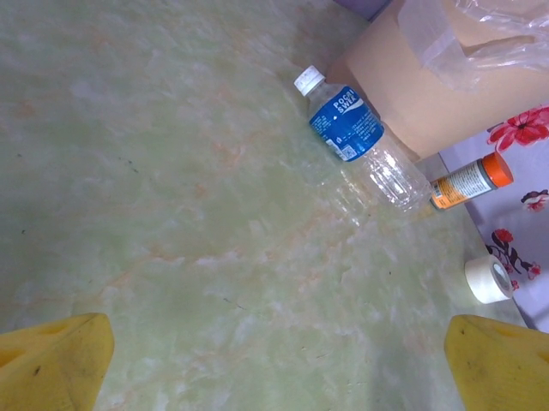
Question: Can you tell how far the blue-labelled bottle at pixel (348, 124) is from the camera, in cm? No need to be exact. Digits only.
Answer: 37

Question: How long would a straight line from the bin at pixel (403, 85) to pixel (397, 60) be, in cm? No need to be exact. Digits only.
Answer: 3

Question: how far away is pixel (274, 89) from the camera in this shot
Measure in cm. No need to be exact. Digits only.
Answer: 39

Question: Estimate how far from the lens pixel (522, 110) is. Measure in cm. No need to be exact. Digits only.
Answer: 38

Question: Which one is deeper in the image, pixel (392, 91) or pixel (513, 218)?
Answer: pixel (513, 218)

